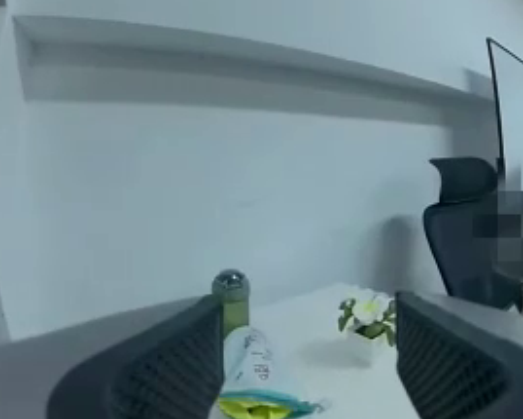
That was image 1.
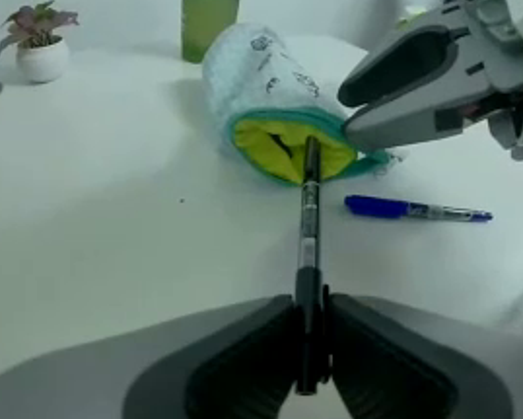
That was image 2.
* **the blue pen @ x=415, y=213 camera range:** 209 mm
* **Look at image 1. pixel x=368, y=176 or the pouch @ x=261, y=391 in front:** The pouch @ x=261, y=391
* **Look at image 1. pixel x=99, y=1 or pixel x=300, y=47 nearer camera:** Pixel x=99, y=1
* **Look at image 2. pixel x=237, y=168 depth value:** 232 mm
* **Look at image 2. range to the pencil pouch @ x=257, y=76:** 218 mm
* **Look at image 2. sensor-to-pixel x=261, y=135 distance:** 199 mm
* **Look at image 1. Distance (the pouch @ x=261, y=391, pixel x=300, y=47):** 803 mm
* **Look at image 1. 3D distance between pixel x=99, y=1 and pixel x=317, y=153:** 772 mm
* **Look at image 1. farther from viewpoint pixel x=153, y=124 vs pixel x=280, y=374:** Pixel x=153, y=124
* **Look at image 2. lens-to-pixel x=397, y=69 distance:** 186 mm
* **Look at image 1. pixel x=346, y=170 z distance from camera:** 1036 mm
